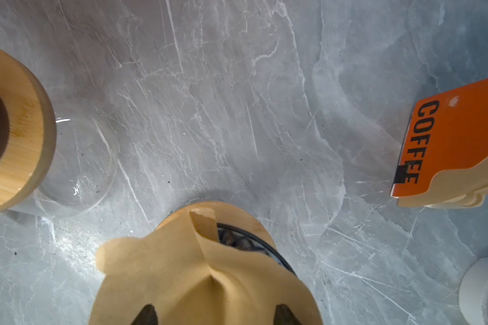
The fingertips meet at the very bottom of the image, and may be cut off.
the tape roll L/R of the jaws: Right.
forward end effector travel left to the tape roll: 5in.
